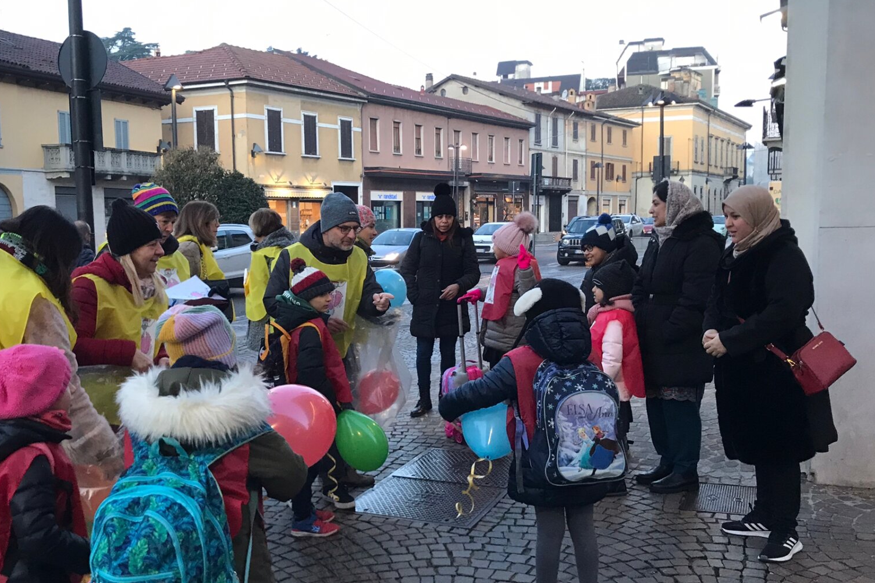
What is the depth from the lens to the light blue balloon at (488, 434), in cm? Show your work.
Edges: (493, 405), (493, 460)
Real span across the line of sight ≈ 26.5 cm
Span in the image = 460 - 405 = 55 px
Focal length ≈ 870 px
Depth = focal length * real span / span in the image = 870 * 26.5 / 55 = 419.2 cm
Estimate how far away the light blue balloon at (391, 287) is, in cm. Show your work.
Edges: (380, 269), (401, 305)
Real span across the line of sight ≈ 32.4 cm
Span in the image = sqrt((401 - 380)^2 + (305 - 269)^2) = 42 px
Depth = focal length * real span / span in the image = 870 * 32.4 / 42 = 671.1 cm
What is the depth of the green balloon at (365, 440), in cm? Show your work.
Edges: (362, 413), (362, 471)
Real span across the line of sight ≈ 29.8 cm
Span in the image = 471 - 413 = 58 px
Depth = focal length * real span / span in the image = 870 * 29.8 / 58 = 447.0 cm
